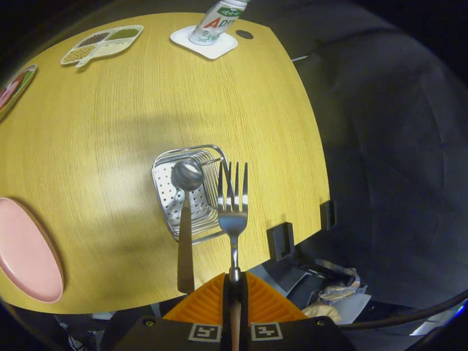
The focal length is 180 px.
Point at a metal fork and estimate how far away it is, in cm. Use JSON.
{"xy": [236, 227], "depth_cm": 14.5}
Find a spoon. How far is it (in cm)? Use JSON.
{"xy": [186, 175], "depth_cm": 25.3}
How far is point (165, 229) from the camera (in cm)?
26.5
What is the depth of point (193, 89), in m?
0.26
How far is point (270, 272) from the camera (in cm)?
142.4
